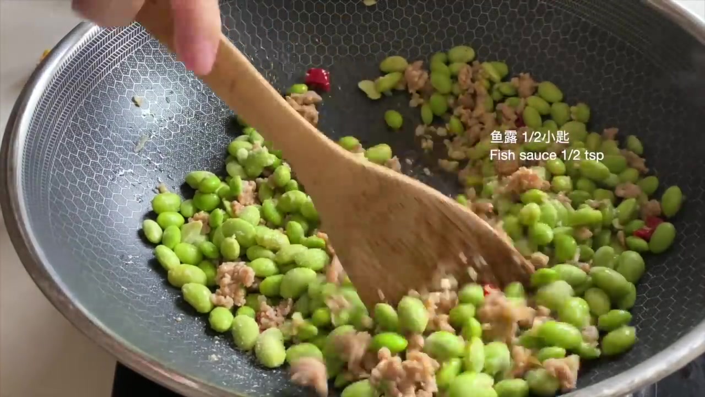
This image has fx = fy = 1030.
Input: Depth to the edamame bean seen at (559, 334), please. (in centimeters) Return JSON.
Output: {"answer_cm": 35}
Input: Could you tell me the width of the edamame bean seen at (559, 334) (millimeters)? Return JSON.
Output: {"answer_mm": 8}
